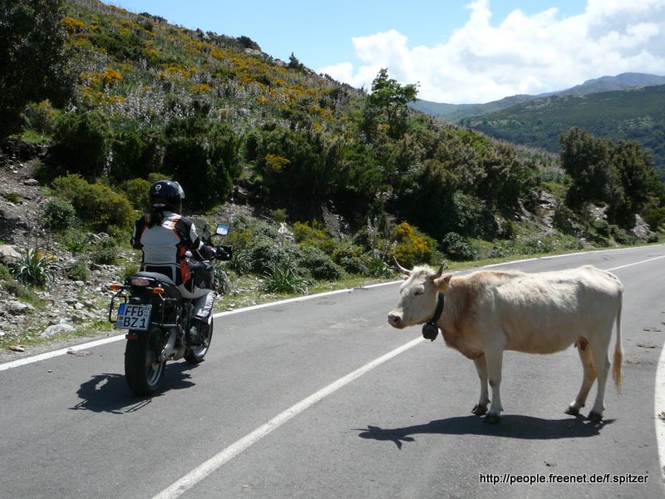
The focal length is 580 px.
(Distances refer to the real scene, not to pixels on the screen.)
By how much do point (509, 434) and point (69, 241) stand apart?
1140 centimetres

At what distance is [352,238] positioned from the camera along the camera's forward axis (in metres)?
22.4

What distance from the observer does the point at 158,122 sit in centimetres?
2281

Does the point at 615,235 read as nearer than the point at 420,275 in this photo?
No

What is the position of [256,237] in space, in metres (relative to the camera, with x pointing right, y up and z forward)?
(-2.33, 0.37, 17.72)

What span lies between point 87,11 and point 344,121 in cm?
2364

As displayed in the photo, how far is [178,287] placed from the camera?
22.3ft

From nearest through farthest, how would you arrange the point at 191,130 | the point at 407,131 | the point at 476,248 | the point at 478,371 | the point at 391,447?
the point at 391,447 < the point at 478,371 < the point at 191,130 < the point at 476,248 < the point at 407,131

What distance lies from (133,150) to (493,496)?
16.9 meters

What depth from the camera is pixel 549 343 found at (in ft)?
19.4

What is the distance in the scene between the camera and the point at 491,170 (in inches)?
1378

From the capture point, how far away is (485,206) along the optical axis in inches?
1296

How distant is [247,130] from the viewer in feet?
91.3

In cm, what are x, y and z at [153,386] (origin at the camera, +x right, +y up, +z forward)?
(-194, -148, 627)

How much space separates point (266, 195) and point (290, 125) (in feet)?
27.4

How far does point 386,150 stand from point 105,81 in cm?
1476

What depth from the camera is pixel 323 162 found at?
23.9 metres

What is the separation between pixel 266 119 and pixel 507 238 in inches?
587

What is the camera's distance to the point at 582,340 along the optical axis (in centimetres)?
621

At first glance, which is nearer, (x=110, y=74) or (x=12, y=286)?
(x=12, y=286)

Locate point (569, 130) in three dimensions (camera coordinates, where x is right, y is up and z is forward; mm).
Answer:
(19326, 9646, 47156)

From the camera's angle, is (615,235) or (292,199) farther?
(615,235)

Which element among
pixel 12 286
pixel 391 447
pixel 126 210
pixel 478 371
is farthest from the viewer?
pixel 126 210
